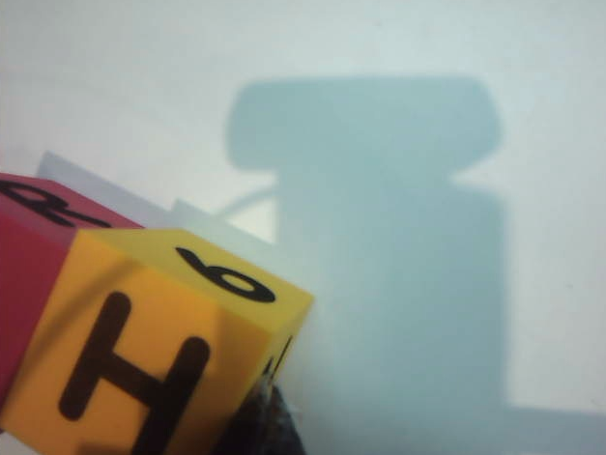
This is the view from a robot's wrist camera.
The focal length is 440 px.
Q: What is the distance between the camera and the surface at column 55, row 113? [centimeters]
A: 16 cm.
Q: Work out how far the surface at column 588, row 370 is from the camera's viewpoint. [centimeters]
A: 13 cm, roughly.
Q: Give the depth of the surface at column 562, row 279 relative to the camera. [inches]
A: Somewhere near 5 in.
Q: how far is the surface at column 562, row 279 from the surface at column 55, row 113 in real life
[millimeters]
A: I get 175 mm.
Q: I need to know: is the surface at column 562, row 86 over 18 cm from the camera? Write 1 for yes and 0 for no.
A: 0
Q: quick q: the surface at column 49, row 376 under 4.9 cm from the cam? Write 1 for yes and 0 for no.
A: 0
